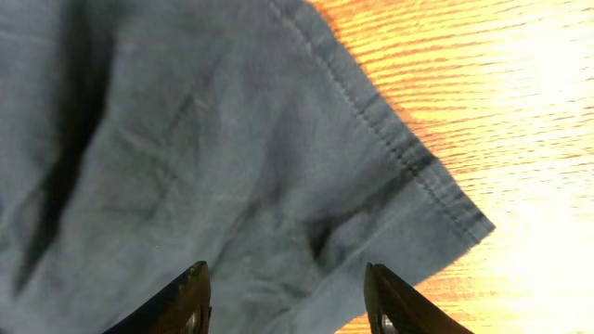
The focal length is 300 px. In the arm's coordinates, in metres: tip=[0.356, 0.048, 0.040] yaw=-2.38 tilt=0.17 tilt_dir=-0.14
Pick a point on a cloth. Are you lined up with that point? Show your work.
Cloth: pixel (209, 144)
Where the gripper would land: (305, 211)
Offset right in the image ~ -0.043 m
Offset up in the image ~ 0.032 m
Image right, in the arm's axes = (cos(yaw), sin(yaw)) = (cos(-2.38), sin(-2.38)) = (-0.724, -0.690)
Image up, in the arm's axes = (-sin(yaw), cos(yaw)) = (0.690, -0.724)
Move = offset right * image right + offset up * image up = -0.043 * (-0.724, -0.690) + 0.032 * (0.690, -0.724) = (0.053, 0.007) m
New position = tip + move = (0.356, 0.048) + (0.053, 0.007) = (0.409, 0.055) m
Distance to move = sqrt(0.053**2 + 0.007**2) = 0.053 m
Lined up (within 0.02 m)? 0.053 >= 0.02, so no
